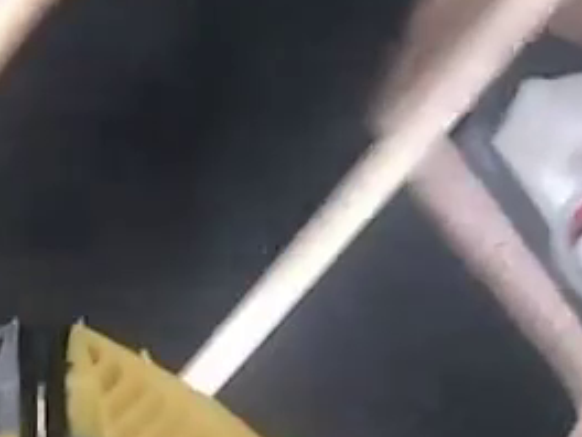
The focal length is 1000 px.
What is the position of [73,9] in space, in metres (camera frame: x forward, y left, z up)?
(0.133, 0.029, 0.028)

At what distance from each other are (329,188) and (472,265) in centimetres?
2.6

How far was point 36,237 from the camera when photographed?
5.66 inches

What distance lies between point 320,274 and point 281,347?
0.044ft

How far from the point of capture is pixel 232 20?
0.135 metres

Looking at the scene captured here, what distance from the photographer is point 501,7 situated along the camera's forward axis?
0.139m

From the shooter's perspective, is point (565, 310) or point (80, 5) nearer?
point (80, 5)

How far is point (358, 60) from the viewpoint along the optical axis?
139mm

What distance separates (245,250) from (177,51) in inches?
1.25

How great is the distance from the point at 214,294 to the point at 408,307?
30 mm

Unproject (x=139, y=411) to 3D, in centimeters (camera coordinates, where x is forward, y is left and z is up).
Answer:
(11.5, 1.7, -2.2)

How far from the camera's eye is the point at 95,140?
14.0 cm

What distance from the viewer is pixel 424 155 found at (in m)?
0.147

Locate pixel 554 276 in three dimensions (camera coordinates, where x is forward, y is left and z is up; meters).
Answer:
(0.159, -0.039, -0.009)

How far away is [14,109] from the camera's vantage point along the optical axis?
137 millimetres

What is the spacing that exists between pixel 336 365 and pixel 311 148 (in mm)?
36

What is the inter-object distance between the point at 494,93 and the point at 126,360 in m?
0.062

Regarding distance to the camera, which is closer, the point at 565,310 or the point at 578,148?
the point at 578,148

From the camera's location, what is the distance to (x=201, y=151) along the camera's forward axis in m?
0.142

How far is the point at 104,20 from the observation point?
13.4cm
